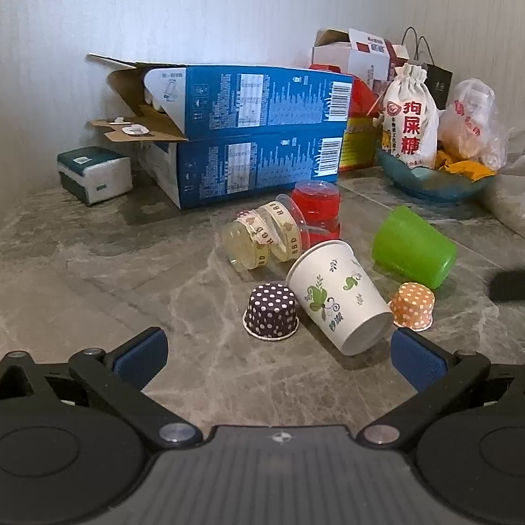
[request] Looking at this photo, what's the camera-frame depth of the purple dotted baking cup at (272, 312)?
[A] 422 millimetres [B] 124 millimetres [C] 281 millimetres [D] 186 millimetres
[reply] C
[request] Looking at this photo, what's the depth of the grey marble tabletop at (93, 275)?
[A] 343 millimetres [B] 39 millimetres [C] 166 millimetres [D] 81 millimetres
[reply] A
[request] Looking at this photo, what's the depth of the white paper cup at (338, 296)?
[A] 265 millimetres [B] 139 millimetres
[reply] A
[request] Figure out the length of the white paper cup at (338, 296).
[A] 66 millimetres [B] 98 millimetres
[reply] B
